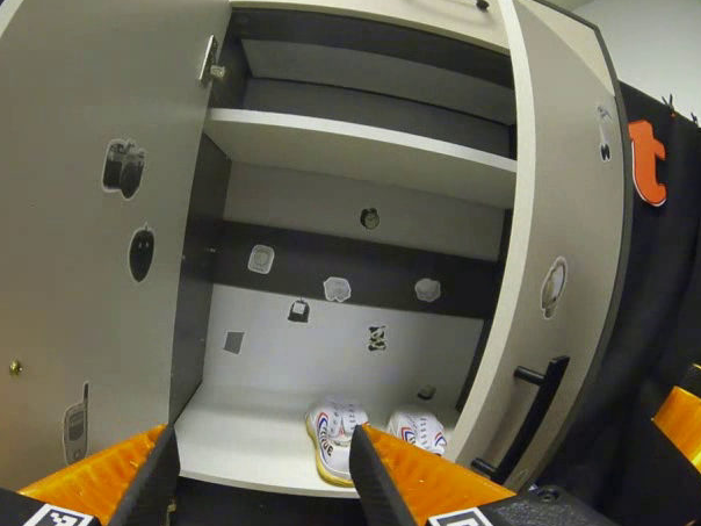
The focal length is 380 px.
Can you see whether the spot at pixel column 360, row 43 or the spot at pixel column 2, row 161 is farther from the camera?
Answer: the spot at pixel column 360, row 43
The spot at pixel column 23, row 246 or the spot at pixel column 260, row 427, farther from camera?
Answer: The spot at pixel column 260, row 427, I'd say.
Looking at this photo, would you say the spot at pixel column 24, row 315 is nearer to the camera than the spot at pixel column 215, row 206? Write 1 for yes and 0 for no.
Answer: 1
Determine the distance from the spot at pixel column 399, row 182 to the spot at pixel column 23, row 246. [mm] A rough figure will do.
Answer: It comes to 545 mm.
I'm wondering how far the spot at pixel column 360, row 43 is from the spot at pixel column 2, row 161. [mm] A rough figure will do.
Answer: It's about 471 mm.
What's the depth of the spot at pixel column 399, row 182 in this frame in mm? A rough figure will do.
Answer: It's about 588 mm away.
